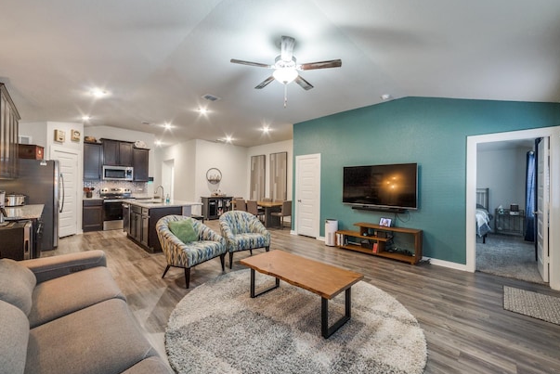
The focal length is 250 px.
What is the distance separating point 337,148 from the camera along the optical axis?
5501mm

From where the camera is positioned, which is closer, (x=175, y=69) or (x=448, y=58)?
(x=448, y=58)

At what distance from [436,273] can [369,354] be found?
2.47 meters

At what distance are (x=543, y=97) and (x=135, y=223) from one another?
6.89m

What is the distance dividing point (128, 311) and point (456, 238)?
4.48 m

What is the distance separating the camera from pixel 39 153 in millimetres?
4681

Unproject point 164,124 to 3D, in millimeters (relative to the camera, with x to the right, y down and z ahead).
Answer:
(-3068, -1652, 6463)

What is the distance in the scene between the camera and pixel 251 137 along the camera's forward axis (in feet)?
26.3

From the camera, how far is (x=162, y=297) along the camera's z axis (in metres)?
2.72

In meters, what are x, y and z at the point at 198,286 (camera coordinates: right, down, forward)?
(-1.02, 1.23, 3.01)

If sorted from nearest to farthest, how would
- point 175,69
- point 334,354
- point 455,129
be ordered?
1. point 334,354
2. point 175,69
3. point 455,129

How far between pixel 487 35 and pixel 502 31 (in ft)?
0.39

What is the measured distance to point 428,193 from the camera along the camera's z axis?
426 cm

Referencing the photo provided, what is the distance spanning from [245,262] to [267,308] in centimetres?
53

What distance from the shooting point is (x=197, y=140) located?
8367mm

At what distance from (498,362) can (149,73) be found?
478 centimetres

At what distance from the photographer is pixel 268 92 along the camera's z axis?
419 cm

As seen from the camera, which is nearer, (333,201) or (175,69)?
(175,69)

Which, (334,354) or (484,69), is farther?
(484,69)

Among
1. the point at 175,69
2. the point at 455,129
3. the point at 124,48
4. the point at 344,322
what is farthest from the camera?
the point at 455,129

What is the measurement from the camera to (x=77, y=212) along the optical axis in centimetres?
585

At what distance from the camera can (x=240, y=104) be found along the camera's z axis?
4.81 m

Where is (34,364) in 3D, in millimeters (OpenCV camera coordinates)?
(-1082, 783, 1051)
